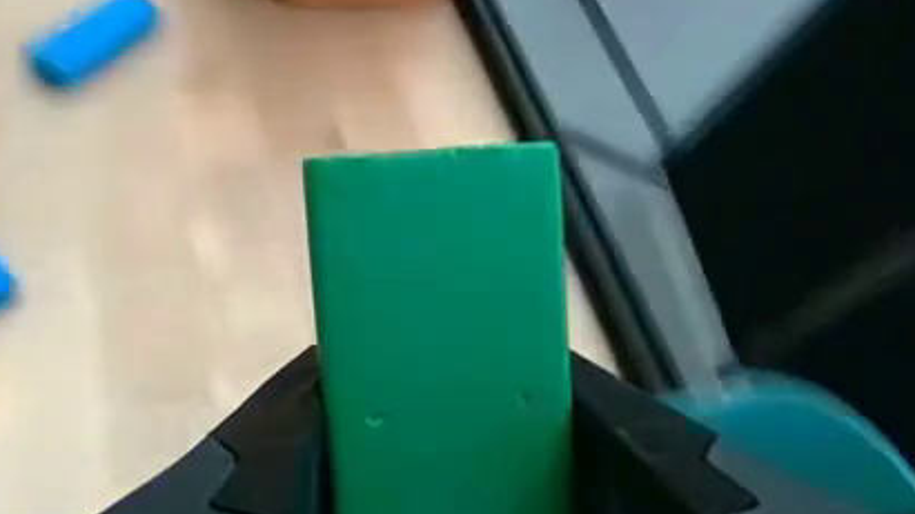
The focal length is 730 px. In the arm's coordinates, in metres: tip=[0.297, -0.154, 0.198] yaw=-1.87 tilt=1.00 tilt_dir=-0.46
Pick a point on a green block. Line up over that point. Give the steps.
Green block: at (437, 223)
Where the gripper would land: (439, 373)
Error right in the image: about -0.011 m
Error up in the image: about 0.002 m
Image right, in the arm's axes = (cos(yaw), sin(yaw)) = (cos(-1.87), sin(-1.87)) = (-0.295, -0.956)
Image up, in the arm's axes = (-sin(yaw), cos(yaw)) = (0.956, -0.295)
Move = error right * image right + error up * image up = -0.011 * (-0.295, -0.956) + 0.002 * (0.956, -0.295) = (0.005, 0.010) m
Target = tip + move = (0.297, -0.154) + (0.005, 0.010) = (0.302, -0.144) m
Length of the move = sqrt(0.005^2 + 0.010^2) = 0.011 m
Lined up before moving (within 0.02 m)? 0.011 < 0.02, so yes
